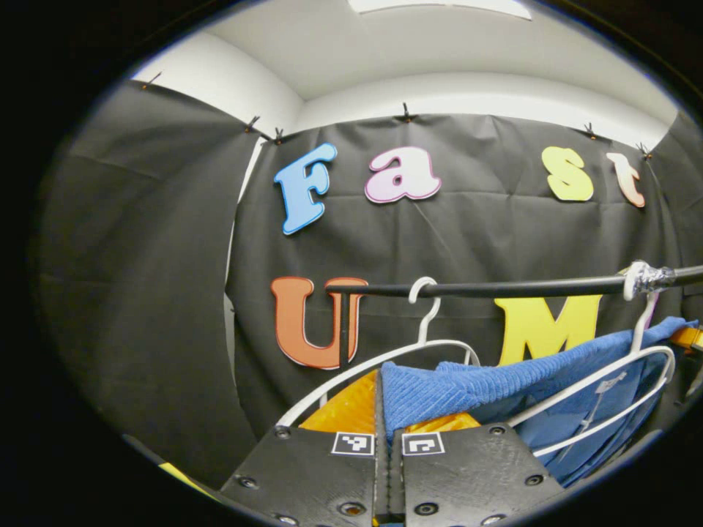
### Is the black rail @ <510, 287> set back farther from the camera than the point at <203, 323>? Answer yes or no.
no

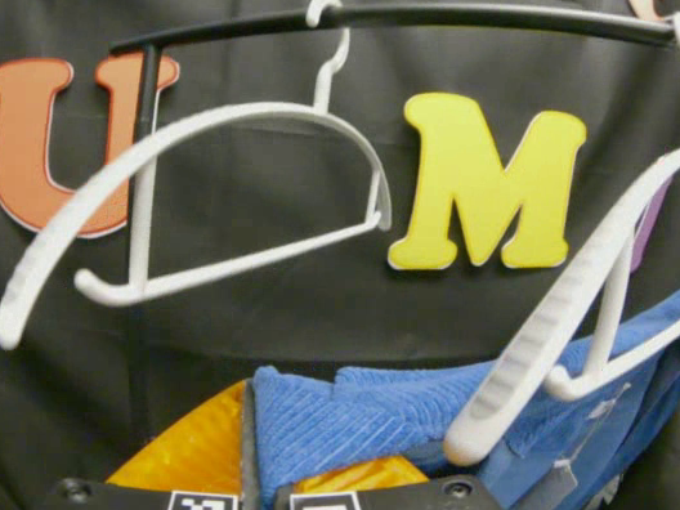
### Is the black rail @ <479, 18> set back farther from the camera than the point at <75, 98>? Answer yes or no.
no

